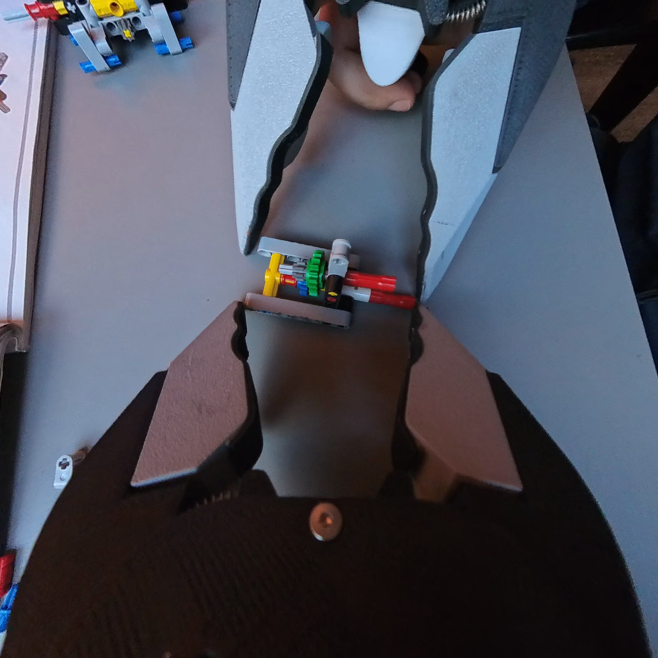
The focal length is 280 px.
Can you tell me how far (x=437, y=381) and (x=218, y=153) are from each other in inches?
7.26

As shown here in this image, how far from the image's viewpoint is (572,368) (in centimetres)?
14.5

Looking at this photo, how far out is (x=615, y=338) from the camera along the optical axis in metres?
0.149

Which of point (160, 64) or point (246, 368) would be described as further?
point (160, 64)

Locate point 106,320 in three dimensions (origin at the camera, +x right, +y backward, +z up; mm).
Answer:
(-120, -149, 5)

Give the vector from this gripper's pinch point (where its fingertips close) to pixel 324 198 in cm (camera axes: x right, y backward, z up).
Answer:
(-0.3, -1.4, 6.4)

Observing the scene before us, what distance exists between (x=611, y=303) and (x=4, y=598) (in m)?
0.329

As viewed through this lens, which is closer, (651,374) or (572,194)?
(651,374)

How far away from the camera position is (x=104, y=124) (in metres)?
0.176

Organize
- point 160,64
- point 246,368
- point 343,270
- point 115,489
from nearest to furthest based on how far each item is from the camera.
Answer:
point 115,489 < point 246,368 < point 343,270 < point 160,64

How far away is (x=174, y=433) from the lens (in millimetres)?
69

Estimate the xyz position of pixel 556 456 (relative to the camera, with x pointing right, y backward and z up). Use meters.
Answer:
(0.053, -0.064, -0.030)

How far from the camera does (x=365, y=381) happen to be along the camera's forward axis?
0.471 ft

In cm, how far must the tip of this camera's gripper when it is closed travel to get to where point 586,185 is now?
17.4

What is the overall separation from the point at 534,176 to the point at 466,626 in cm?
21.7

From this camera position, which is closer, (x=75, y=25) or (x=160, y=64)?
(x=75, y=25)

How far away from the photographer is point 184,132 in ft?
0.575

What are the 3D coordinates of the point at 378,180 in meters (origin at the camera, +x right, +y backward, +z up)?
(0.031, -0.169, 0.091)

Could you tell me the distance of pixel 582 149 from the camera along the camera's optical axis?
17.4 cm

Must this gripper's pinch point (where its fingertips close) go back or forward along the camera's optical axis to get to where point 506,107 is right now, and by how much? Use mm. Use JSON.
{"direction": "back", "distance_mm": 56}

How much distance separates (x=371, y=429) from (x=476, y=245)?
0.120 meters

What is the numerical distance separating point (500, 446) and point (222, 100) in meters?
0.239

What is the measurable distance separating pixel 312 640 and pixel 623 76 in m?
0.557

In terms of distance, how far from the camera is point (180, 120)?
17.7cm

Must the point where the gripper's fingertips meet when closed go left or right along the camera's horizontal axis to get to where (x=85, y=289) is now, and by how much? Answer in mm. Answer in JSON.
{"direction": "left", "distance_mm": 135}

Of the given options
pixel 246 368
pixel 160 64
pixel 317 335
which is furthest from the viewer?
pixel 160 64

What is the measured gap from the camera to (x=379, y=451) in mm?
136
